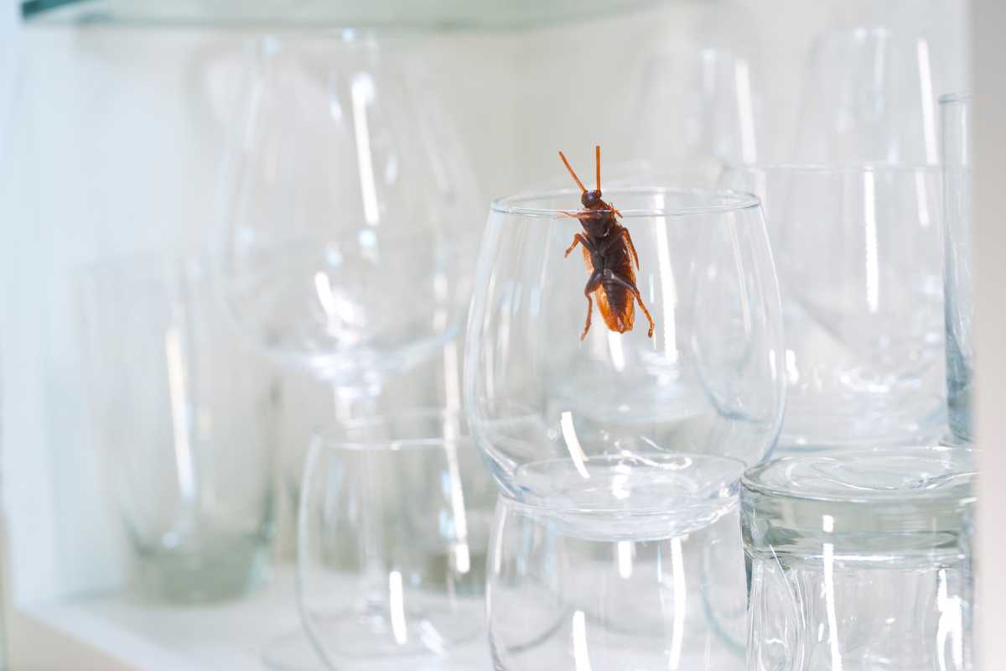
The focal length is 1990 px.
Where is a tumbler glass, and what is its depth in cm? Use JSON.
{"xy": [957, 260], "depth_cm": 46.7}
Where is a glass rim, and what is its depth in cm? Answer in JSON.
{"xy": [630, 190], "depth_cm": 47.2}
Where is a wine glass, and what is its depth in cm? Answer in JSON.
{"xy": [344, 211], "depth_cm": 66.9}
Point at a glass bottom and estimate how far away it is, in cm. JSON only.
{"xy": [630, 493], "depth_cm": 44.9}
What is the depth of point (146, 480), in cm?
76.2
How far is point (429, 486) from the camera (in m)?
0.601
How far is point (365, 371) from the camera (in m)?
0.676
